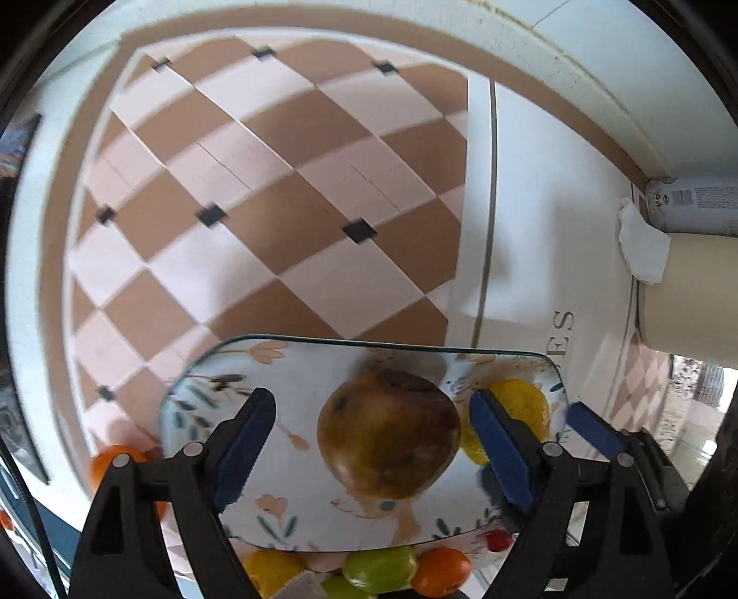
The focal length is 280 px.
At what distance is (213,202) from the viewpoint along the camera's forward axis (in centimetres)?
13.0

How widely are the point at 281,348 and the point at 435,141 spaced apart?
153mm

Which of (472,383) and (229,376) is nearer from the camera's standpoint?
(229,376)

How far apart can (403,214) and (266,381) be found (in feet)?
0.398

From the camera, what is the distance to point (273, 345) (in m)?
0.128

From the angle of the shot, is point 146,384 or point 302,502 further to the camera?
point 302,502

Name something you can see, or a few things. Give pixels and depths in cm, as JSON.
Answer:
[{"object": "worktop", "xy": [286, 194], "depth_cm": 14.0}, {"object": "plate", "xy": [222, 378], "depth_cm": 12.7}, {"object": "brown fruit", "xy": [390, 436], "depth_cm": 10.3}]

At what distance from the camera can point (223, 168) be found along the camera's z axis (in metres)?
0.128

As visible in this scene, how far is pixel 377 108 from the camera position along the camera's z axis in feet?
0.464

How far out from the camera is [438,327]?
0.569 feet

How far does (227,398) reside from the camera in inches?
5.25

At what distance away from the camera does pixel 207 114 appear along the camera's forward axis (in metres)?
0.118

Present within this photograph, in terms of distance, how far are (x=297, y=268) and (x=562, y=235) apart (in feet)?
0.674

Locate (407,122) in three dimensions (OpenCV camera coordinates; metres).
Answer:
(0.023, -0.119, 0.147)

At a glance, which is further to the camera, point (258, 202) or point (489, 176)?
point (489, 176)

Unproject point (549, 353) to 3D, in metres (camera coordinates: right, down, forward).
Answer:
(0.150, 0.034, 0.204)

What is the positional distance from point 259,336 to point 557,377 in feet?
0.663

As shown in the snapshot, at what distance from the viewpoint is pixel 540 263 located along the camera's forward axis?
0.612ft
